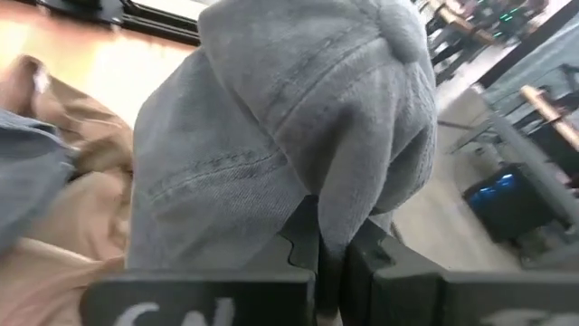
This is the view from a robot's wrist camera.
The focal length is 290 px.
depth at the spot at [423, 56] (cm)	8.6
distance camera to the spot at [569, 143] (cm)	191.1
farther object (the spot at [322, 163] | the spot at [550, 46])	spot at [550, 46]
